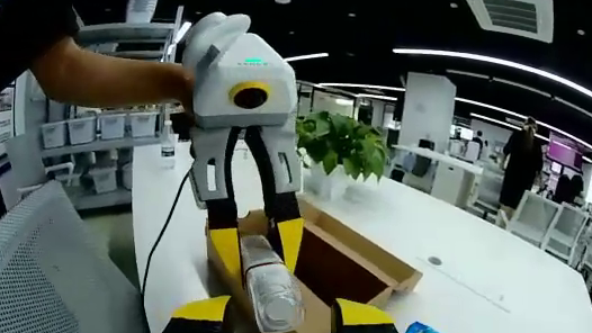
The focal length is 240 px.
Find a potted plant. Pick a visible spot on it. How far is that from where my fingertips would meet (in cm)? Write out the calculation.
Where the fingertips would meet: pixel (301, 286), depth ≈ 12.8 cm
Potted plant: pixel (341, 146), depth ≈ 72.6 cm
Forward = object depth − fingertip depth = 72.6 − 12.8 = 59.8 cm
Right of the fingertips ≈ 17.9 cm
Down from the fingertips ≈ -18.8 cm
Straight-line distance = √(forward² + right² + down²) = √(59.8² + 17.9² + (-18.8)²) = 65.2 cm
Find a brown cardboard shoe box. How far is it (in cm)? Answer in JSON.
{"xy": [341, 264], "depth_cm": 35.0}
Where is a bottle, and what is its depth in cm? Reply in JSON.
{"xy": [271, 285], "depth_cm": 12.4}
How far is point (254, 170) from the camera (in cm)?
106.4
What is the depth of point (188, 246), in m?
0.466
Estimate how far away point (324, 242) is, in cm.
38.1
